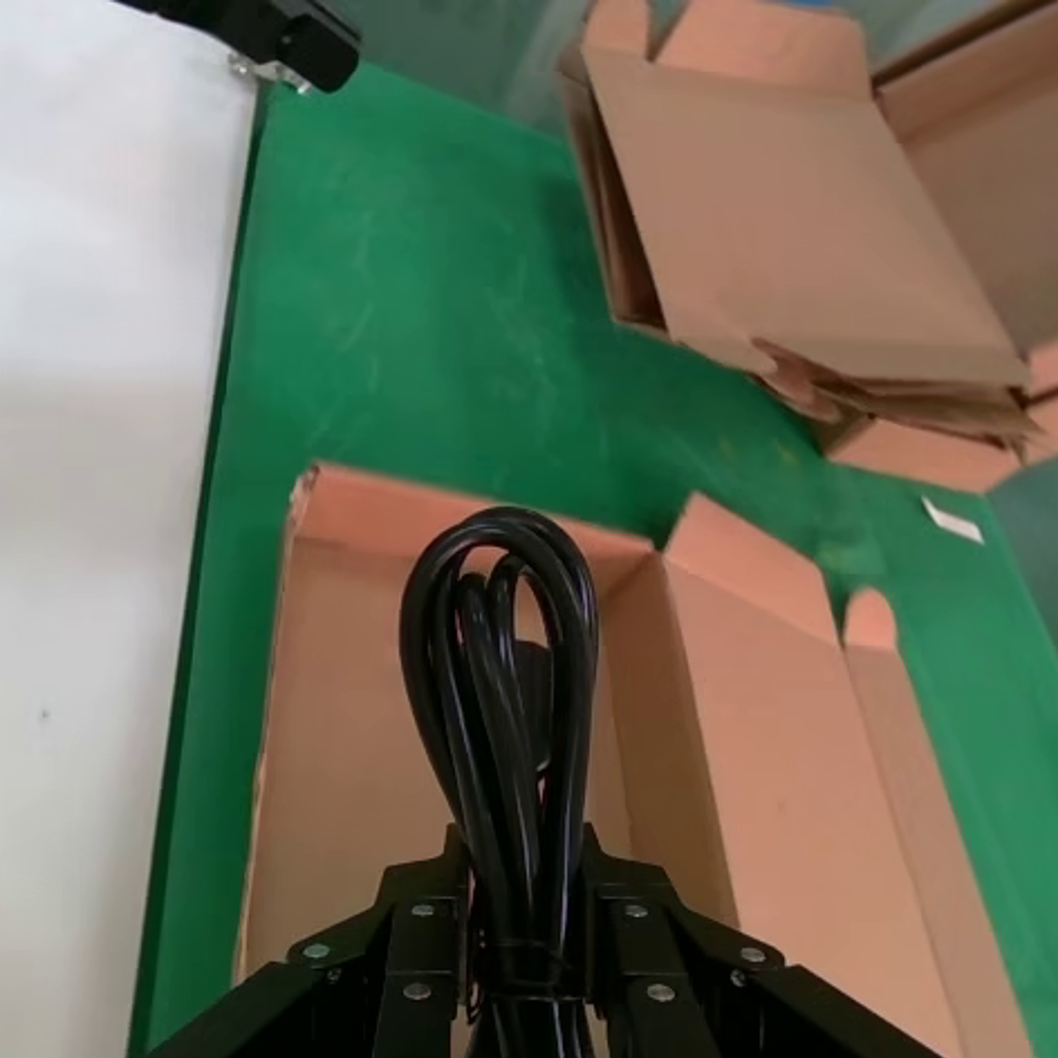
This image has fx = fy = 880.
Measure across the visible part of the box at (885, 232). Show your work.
Real span: about 29.0 cm
Endpoints: (885, 70), (885, 469)
Apparent span = 469 - 70 = 399 px
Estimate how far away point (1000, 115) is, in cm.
61.8
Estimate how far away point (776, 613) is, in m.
0.492
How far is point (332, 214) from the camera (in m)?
0.552
